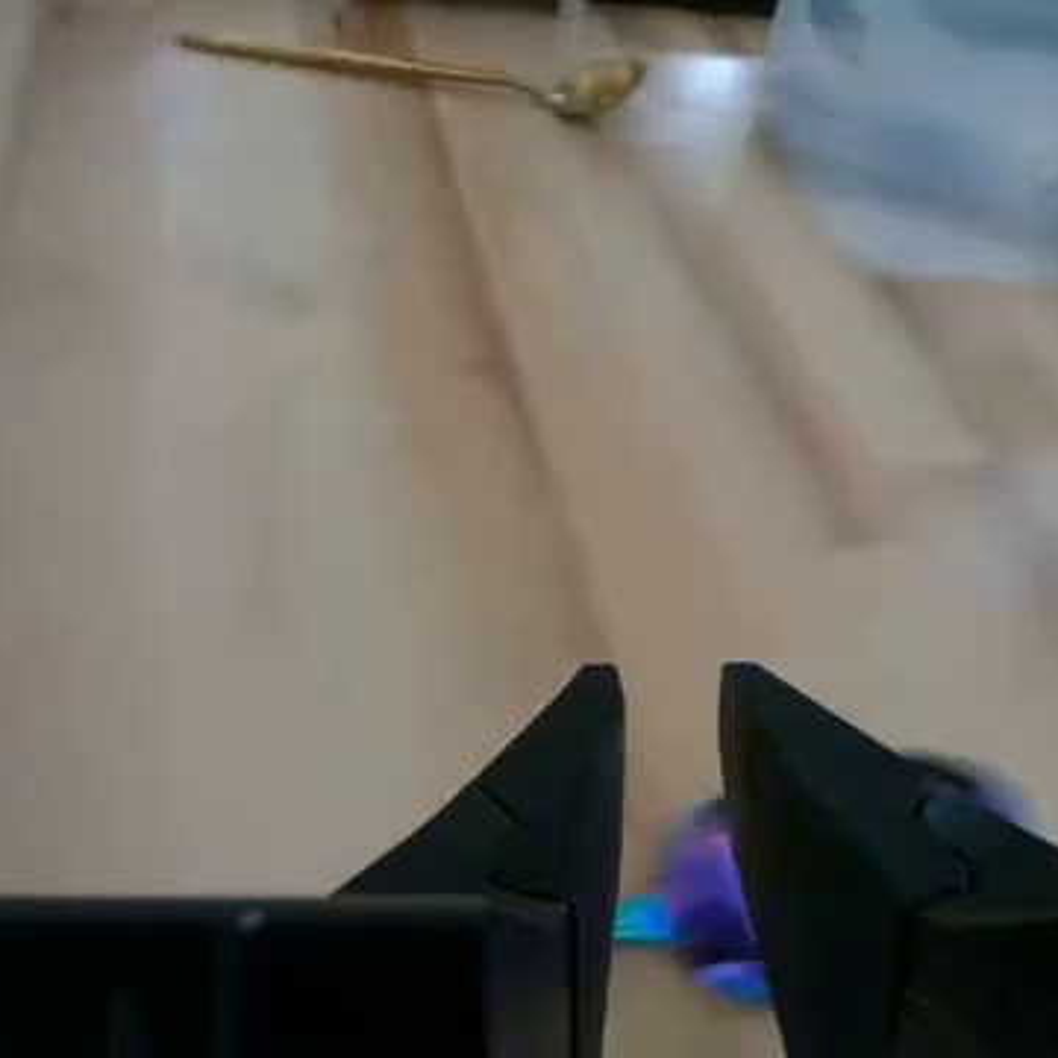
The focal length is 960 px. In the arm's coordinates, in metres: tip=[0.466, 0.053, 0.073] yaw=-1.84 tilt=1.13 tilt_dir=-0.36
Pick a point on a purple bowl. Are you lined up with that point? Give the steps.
Purple bowl: at (709, 877)
Going straight down, the gripper lands at: (567, 953)
Offset right in the image ~ 0.024 m
Offset up in the image ~ 0.011 m
Image right, in the arm's axes = (cos(yaw), sin(yaw)) = (cos(-1.84), sin(-1.84)) = (-0.266, -0.964)
Image up, in the arm's axes = (-sin(yaw), cos(yaw)) = (0.964, -0.266)
Move = offset right * image right + offset up * image up = 0.024 * (-0.266, -0.964) + 0.011 * (0.964, -0.266) = (0.004, -0.026) m
Target = tip + move = (0.466, 0.053) + (0.004, -0.026) = (0.470, 0.027) m
Length of the move = sqrt(0.004**2 + (-0.026)**2) = 0.026 m
Lined up (within 0.02 m)? 0.026 >= 0.02, so no
